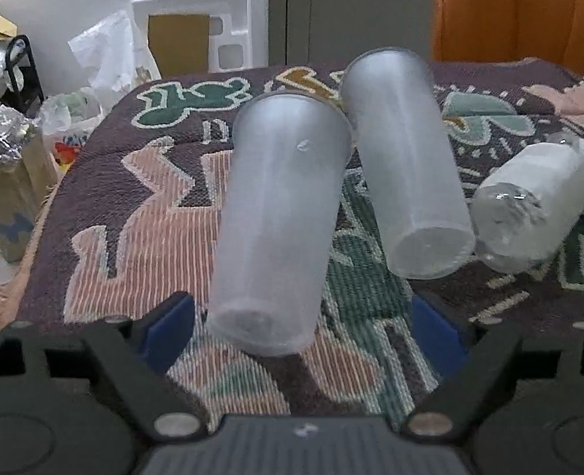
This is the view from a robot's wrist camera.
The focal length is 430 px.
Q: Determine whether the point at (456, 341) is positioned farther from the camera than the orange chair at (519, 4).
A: nope
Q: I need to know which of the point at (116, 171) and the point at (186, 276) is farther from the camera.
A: the point at (116, 171)
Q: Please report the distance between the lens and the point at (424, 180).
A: 24.3 cm
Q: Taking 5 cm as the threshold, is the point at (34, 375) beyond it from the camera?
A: yep
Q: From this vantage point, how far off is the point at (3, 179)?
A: 95.7 cm
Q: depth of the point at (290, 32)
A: 153.0 cm
